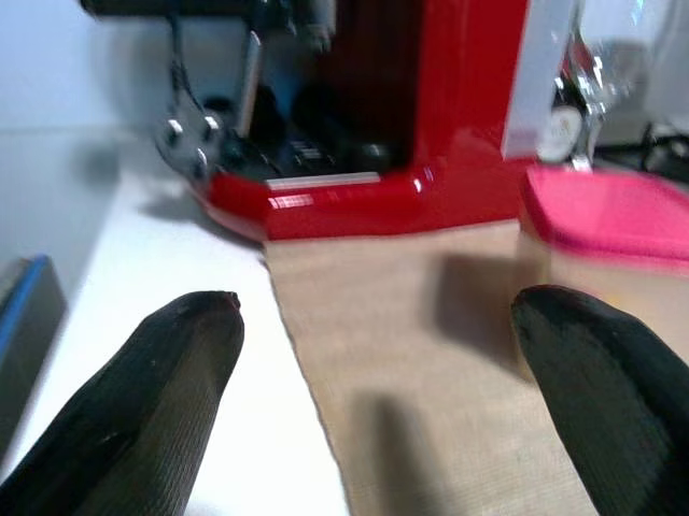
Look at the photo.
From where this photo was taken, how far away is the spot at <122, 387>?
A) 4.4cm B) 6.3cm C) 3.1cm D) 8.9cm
B) 6.3cm
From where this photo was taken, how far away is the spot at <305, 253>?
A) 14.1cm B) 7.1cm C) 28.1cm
C) 28.1cm
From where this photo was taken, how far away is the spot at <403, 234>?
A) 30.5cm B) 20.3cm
A) 30.5cm
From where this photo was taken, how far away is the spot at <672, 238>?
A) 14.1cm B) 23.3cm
A) 14.1cm
